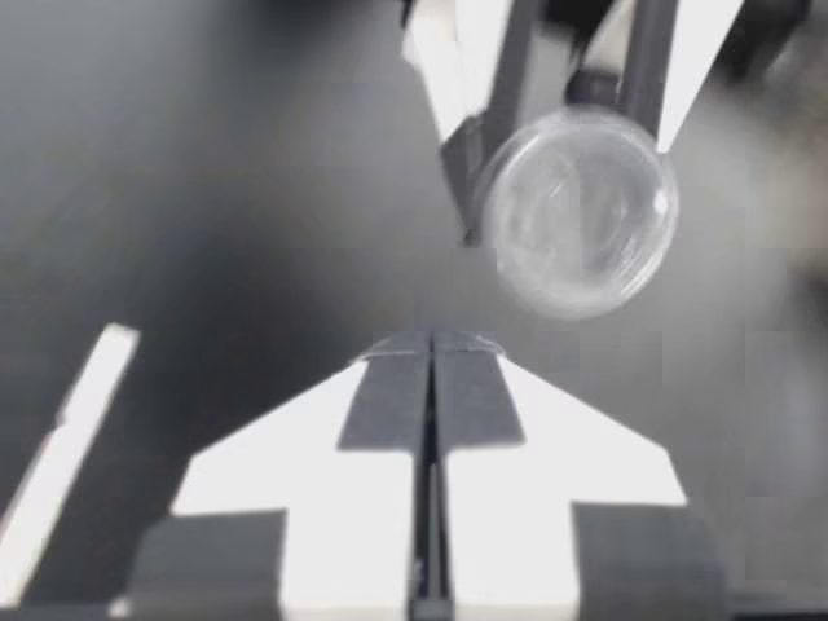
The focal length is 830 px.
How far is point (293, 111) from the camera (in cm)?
33.6
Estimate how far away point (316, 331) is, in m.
0.283
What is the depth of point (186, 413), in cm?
24.0
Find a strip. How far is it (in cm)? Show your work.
Pixel: (65, 446)
Opposite edges: (35, 454), (76, 473)
Size in the image = √((76 - 35)² + (473 - 454)²) = 45 px
Actual size ≈ 1.1 cm
Depth = focal length · actual size / size in the image = 830 · 1.1 / 45 = 20.3 cm
